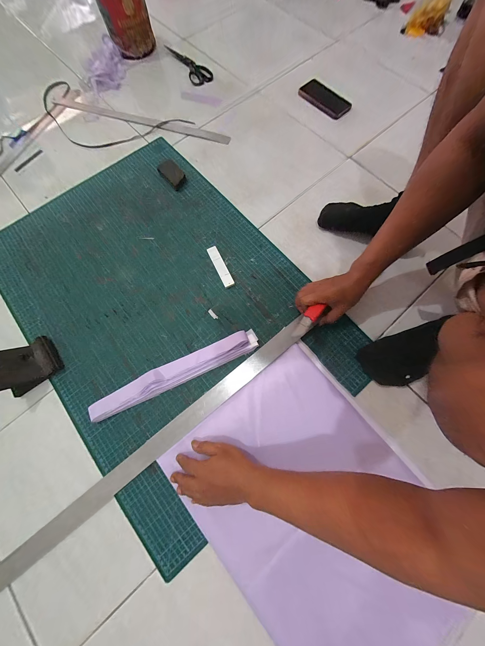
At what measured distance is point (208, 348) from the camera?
1.528 ft

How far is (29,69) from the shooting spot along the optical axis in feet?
2.630

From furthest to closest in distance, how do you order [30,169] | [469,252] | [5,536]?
[30,169] > [5,536] > [469,252]

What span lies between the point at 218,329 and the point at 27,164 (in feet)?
2.478

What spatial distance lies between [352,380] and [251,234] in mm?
432

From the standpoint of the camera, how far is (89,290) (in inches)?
20.06

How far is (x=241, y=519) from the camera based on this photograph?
388mm

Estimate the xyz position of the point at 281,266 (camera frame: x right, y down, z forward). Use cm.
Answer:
(9.8, -14.2, 52.9)

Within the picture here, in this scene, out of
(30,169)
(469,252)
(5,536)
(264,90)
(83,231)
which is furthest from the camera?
(264,90)

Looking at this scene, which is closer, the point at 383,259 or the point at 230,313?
the point at 383,259

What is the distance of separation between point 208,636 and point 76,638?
0.236m

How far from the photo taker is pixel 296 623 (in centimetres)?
33.4

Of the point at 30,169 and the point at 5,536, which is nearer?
the point at 5,536

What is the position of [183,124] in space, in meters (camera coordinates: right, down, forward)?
(-0.183, -0.620, 0.652)

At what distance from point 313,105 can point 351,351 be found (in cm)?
85.7

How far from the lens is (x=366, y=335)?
1.579ft

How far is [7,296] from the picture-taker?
0.487 meters

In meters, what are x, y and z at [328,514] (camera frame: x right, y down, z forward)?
(0.102, 0.228, 0.249)

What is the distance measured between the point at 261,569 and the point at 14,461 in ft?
1.691

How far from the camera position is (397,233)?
0.352m

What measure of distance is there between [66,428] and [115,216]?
515 millimetres

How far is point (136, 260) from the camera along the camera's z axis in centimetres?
52.8

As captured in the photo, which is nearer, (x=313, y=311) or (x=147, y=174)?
(x=313, y=311)
